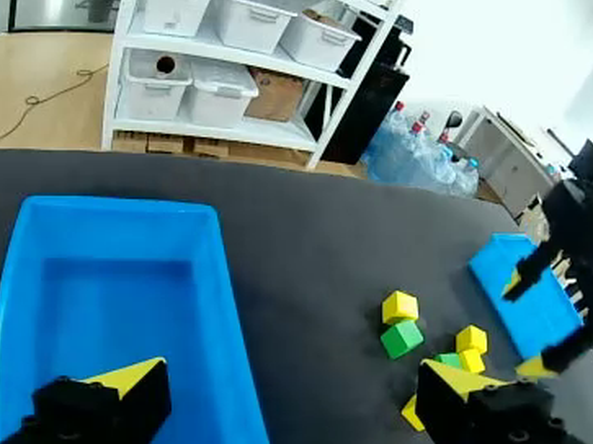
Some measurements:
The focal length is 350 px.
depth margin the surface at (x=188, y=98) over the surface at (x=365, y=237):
1027 mm
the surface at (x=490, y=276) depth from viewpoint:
498 mm
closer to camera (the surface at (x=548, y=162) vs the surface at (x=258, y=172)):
the surface at (x=258, y=172)
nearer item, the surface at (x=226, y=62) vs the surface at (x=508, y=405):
the surface at (x=508, y=405)
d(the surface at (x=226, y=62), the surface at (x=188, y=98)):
282 mm
